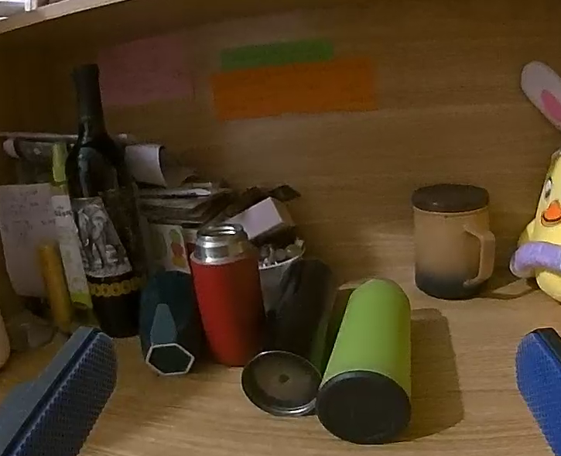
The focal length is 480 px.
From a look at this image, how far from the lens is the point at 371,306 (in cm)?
41.0

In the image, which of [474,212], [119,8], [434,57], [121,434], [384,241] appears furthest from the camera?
[384,241]

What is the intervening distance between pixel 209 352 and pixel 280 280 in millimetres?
125

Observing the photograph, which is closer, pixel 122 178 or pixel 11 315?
pixel 122 178

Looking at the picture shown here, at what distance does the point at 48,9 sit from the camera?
39.2cm

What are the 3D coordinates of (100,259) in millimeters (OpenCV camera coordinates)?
(-191, 35, 482)

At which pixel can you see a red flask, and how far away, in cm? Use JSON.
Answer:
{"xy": [228, 294], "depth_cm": 41.9}

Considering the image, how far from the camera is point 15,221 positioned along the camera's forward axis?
0.542m

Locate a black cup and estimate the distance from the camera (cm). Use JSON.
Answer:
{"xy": [296, 344], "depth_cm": 36.4}

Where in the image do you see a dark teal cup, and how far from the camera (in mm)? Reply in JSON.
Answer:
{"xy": [166, 329], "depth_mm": 423}

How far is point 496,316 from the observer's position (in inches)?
18.25

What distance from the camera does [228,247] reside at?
1.369 feet

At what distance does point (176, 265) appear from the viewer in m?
0.555

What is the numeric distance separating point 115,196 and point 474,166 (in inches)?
16.46

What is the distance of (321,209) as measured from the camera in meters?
0.617

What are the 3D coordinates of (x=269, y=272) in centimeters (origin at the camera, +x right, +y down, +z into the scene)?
(-1.2, 5.1, 54.2)

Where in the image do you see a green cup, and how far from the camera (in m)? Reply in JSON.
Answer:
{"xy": [370, 356], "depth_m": 0.326}

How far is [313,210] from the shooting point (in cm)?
62.1

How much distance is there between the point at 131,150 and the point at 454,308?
1.307ft

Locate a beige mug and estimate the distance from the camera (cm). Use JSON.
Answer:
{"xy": [453, 240], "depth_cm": 48.9}

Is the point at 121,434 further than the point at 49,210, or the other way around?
the point at 49,210

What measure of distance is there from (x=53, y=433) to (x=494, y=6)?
58.1 cm
